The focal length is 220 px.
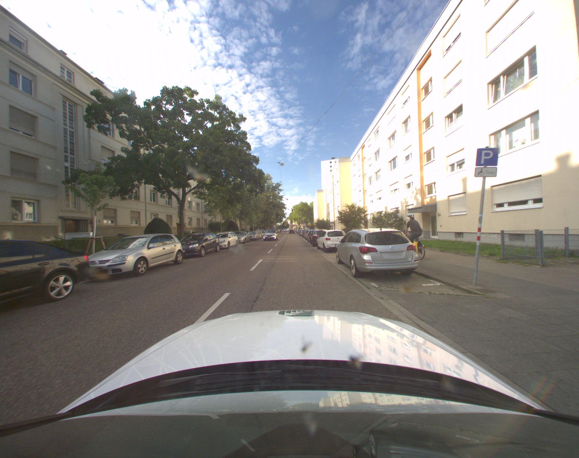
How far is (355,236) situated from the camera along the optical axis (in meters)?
6.18

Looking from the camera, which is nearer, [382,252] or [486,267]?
[382,252]

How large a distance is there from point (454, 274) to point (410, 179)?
17.1 metres

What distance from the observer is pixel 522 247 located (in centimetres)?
939

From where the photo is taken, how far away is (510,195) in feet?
35.5

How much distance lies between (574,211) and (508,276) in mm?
5770

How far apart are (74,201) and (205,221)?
27106mm

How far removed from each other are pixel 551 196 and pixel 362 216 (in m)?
22.8

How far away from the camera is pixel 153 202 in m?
29.8

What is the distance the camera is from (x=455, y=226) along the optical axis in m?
14.6

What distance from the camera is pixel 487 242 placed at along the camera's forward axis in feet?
38.0

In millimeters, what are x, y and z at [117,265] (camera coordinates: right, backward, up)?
(-5603, -6877, -1192)

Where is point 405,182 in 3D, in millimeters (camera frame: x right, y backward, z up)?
(11174, -21682, 4494)

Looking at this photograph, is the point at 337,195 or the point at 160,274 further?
the point at 337,195

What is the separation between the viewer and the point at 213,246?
1482 centimetres

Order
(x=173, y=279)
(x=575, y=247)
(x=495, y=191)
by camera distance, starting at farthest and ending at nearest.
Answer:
(x=495, y=191) > (x=575, y=247) > (x=173, y=279)

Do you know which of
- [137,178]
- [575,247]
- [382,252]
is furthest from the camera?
[137,178]

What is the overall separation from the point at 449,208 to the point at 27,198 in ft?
96.8

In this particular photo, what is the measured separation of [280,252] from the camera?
47.8 ft

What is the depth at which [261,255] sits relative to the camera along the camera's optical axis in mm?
12563

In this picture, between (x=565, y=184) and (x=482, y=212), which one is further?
(x=482, y=212)

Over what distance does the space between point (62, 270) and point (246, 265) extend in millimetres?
5420

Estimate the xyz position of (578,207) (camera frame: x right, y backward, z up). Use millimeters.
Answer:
(10544, -8014, 744)
